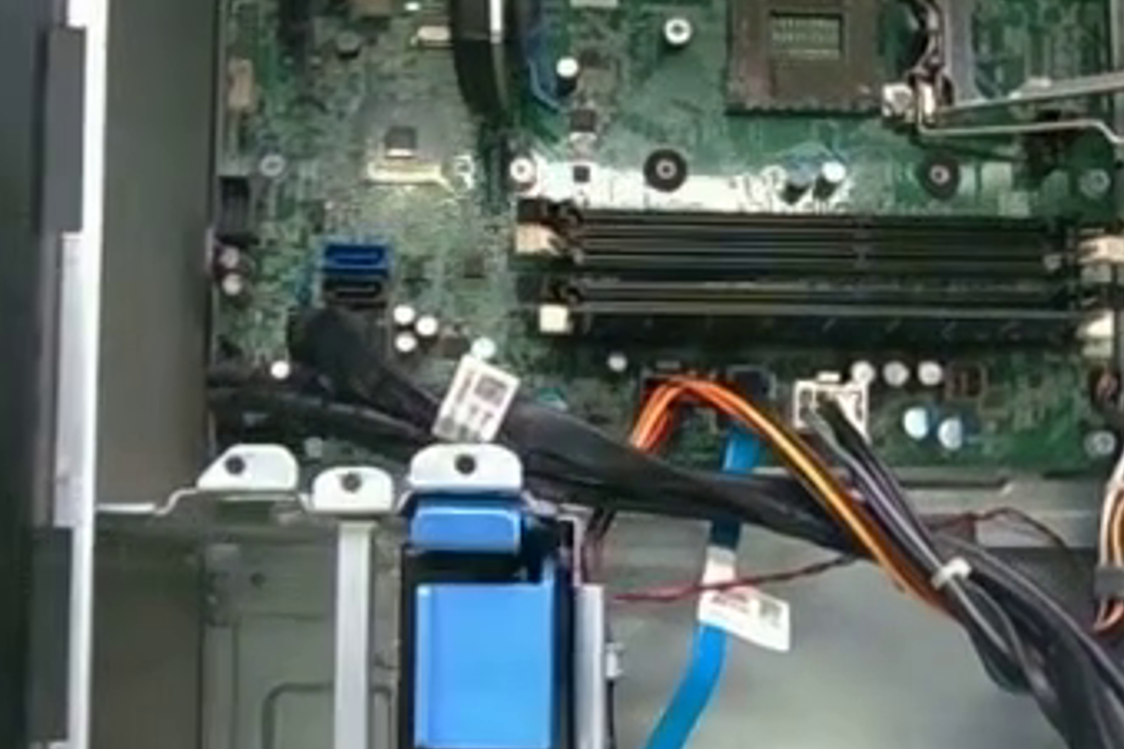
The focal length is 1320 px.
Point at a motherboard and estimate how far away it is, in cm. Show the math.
Position in the image: (674, 31)
Edges: (228, 65), (1120, 88)
Apparent size = √((1120 − 228)² + (88 − 65)²) = 892 px
Physical size ≈ 23.4 cm
Depth = focal length × physical size / apparent size = 1320 × 23.4 / 892 = 34.6 cm
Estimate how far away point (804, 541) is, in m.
0.31
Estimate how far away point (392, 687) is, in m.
0.21
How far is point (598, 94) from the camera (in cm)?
35.6
